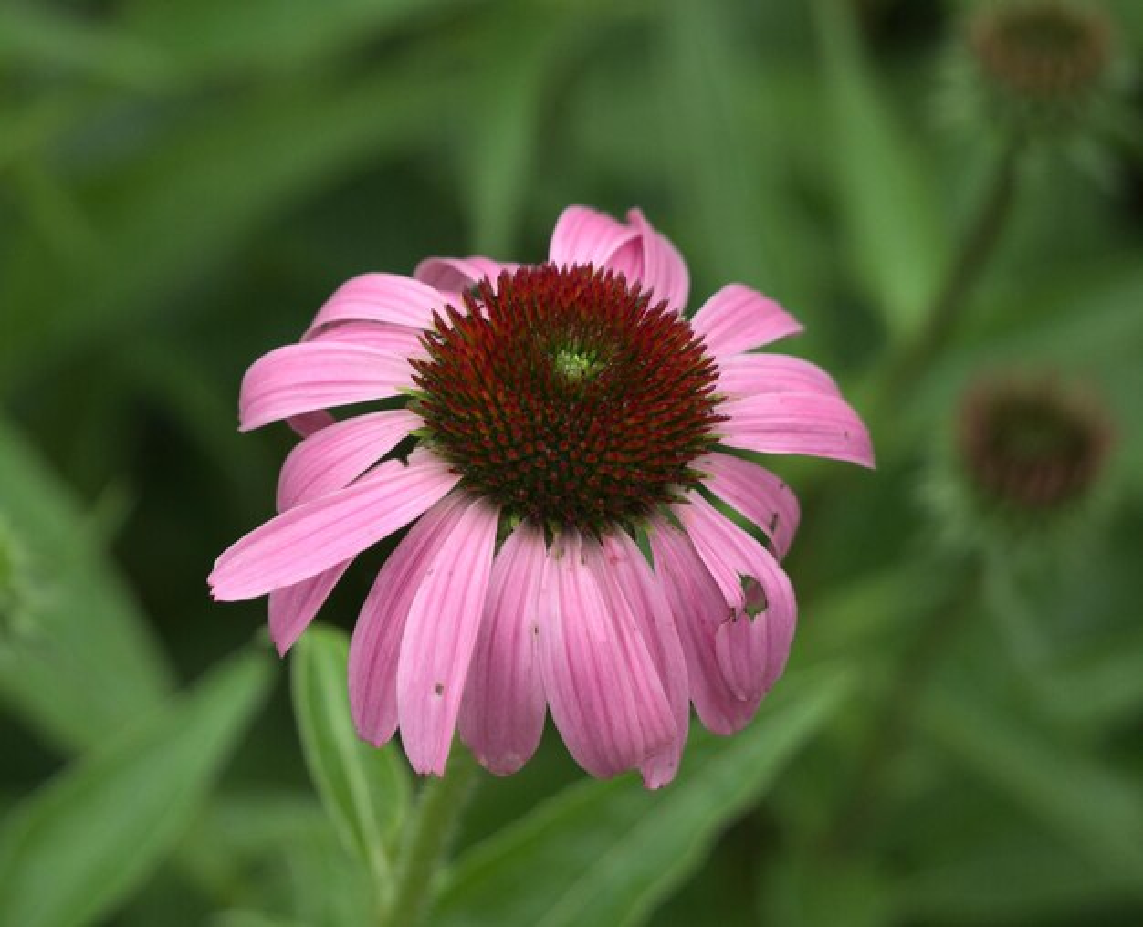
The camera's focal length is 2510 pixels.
The span of the flower center at (566, 396) from edge to edge is 3.7 cm.
